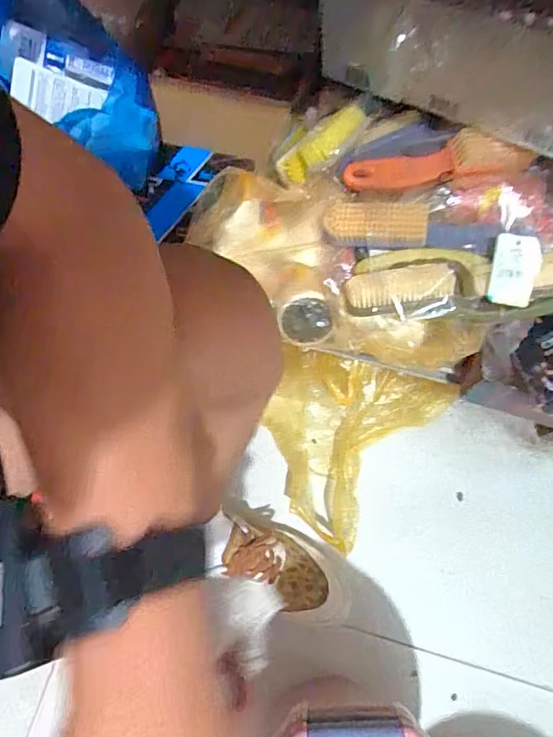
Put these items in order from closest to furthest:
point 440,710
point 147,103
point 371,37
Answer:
point 371,37 < point 147,103 < point 440,710

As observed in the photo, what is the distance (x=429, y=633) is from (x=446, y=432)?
275 mm

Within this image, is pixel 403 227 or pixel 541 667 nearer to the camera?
pixel 403 227

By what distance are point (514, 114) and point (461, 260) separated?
147mm

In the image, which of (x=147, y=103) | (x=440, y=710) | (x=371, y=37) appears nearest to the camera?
(x=371, y=37)

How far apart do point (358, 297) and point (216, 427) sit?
0.679ft

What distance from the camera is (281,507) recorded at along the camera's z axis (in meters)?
0.698

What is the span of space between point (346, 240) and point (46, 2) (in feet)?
1.375

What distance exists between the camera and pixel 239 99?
55.4 cm

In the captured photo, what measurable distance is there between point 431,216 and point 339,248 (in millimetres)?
101

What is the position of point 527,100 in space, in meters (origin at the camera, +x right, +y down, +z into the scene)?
(0.236, -0.252, 0.454)

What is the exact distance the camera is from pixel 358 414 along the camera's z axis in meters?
0.683

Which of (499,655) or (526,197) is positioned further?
(499,655)

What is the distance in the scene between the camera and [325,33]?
0.469m

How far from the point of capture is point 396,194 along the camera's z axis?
49.5 cm

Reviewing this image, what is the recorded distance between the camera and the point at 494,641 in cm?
63.2

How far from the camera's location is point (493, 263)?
0.477m

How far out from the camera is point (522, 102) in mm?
457

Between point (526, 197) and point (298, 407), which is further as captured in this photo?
point (298, 407)

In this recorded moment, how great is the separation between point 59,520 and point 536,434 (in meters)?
0.725

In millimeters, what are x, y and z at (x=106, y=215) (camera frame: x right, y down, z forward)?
(-82, -74, 231)

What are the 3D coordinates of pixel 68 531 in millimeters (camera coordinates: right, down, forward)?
(-77, 60, 178)

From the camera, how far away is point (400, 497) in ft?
2.354
